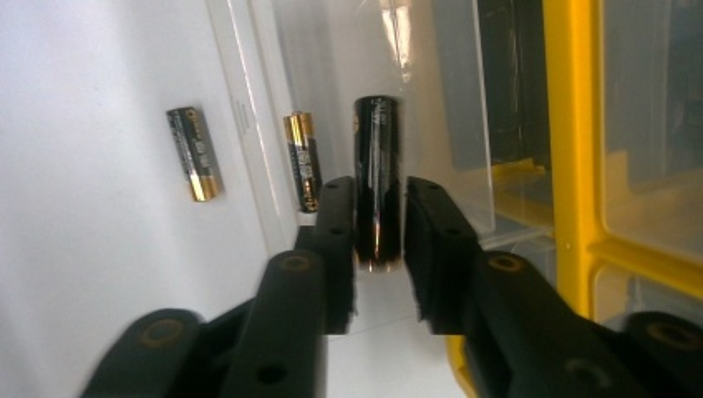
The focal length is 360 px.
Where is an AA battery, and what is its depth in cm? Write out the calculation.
Location: (377, 244)
Edges: (378, 97), (378, 271)
Apparent span = 271 − 97 = 174 px
Real span ≈ 4.8 cm
Depth = focal length × real span / apparent span = 360 × 4.8 / 174 = 9.9 cm
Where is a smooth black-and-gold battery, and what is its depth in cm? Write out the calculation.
Location: (184, 116)
Edges: (181, 109), (208, 199)
Apparent span = √((208 − 181)² + (199 − 109)²) = 94 px
Real span ≈ 4.8 cm
Depth = focal length × real span / apparent span = 360 × 4.8 / 94 = 18.4 cm
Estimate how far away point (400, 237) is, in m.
0.102
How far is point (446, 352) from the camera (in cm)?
25.7
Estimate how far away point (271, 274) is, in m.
0.067
